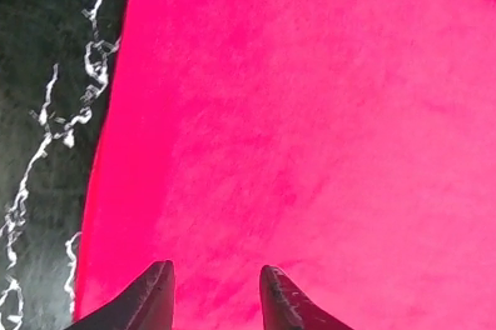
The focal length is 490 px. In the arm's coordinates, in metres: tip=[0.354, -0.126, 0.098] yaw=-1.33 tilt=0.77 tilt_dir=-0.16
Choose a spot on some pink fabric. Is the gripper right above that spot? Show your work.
Pink fabric: at (360, 113)
Going straight down, the gripper lands at: (153, 227)
Error right in the picture: about 0.110 m
Error up in the picture: about 0.055 m
Picture right, in the arm's axes = (cos(yaw), sin(yaw)) = (cos(-1.33), sin(-1.33)) = (0.238, -0.971)
Picture up, in the arm's axes = (-sin(yaw), cos(yaw)) = (0.971, 0.238)
Move = error right * picture right + error up * picture up = 0.110 * (0.238, -0.971) + 0.055 * (0.971, 0.238) = (0.080, -0.094) m
Target = tip + move = (0.354, -0.126) + (0.080, -0.094) = (0.434, -0.220) m
Length of the move = sqrt(0.080^2 + (-0.094)^2) = 0.123 m
Lined up (within 0.02 m)? 0.123 >= 0.02, so no
